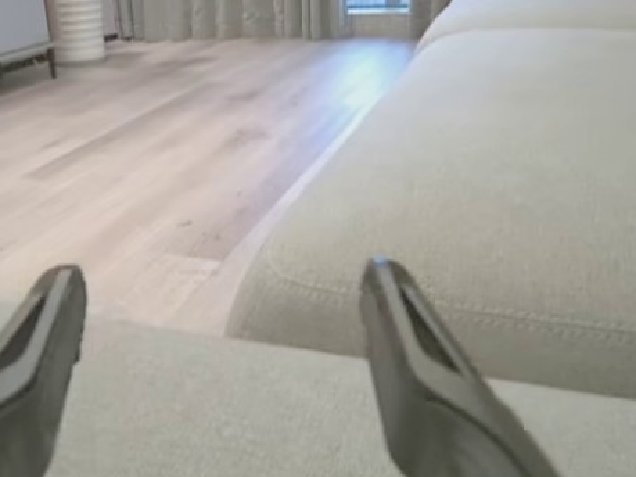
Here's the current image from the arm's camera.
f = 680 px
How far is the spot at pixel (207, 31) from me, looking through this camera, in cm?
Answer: 381.2 cm
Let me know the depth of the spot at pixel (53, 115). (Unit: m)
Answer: 2.312 m
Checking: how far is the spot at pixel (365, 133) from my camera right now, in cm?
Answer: 79.1 cm
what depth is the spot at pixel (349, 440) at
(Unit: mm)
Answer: 285 mm
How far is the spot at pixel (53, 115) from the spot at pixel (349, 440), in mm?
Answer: 2298 mm
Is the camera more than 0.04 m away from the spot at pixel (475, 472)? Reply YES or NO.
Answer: YES
